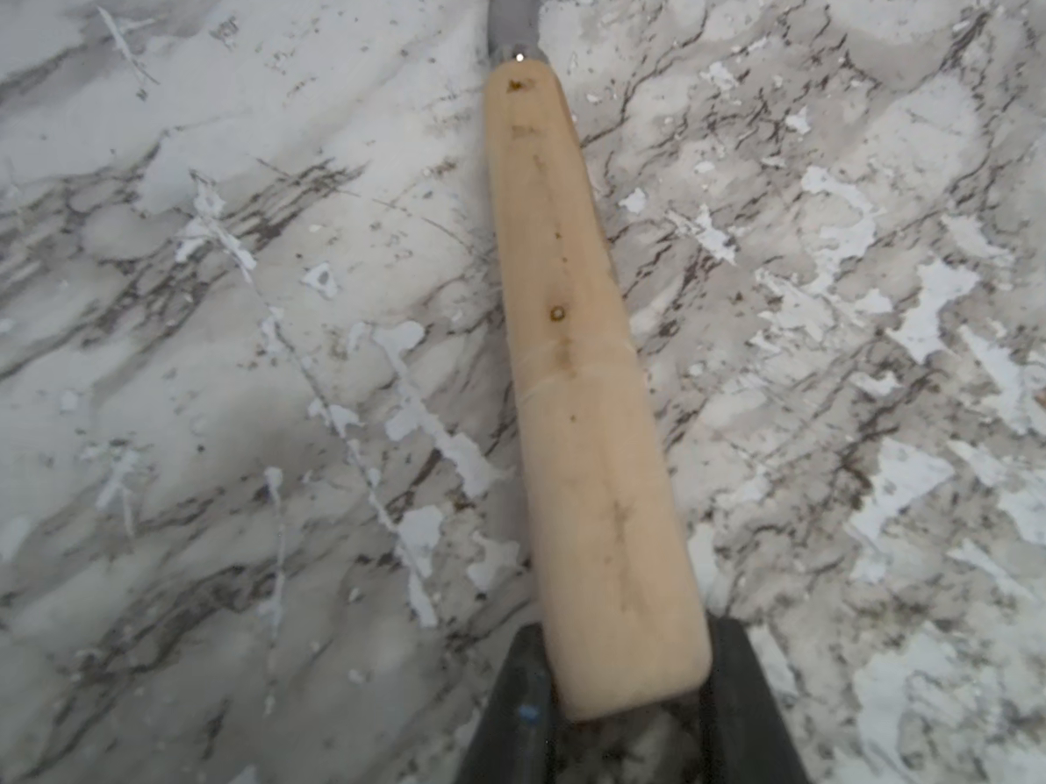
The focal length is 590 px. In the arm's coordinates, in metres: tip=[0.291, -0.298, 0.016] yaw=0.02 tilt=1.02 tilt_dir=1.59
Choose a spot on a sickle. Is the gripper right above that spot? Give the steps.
Sickle: pixel (614, 575)
Spot straight below the gripper: (609, 647)
Offset right in the picture ≈ 0.001 m
Offset up in the picture ≈ 0.007 m
Picture right, in the arm's axes = (cos(yaw), sin(yaw)) = (cos(0.02), sin(0.02)) = (1.000, 0.020)
Picture up, in the arm's axes = (-sin(yaw), cos(yaw)) = (-0.020, 1.000)
Move = offset right · picture right + offset up · picture up = 0.001 · (1.000, 0.020) + 0.007 · (-0.020, 1.000) = (0.001, 0.007) m
Target = tip + move = (0.291, -0.298) + (0.001, 0.007) = (0.292, -0.291) m
Distance to move = √(0.001² + 0.007²) = 0.007 m
Lined up (within 0.02 m)? 0.007 < 0.02, so yes
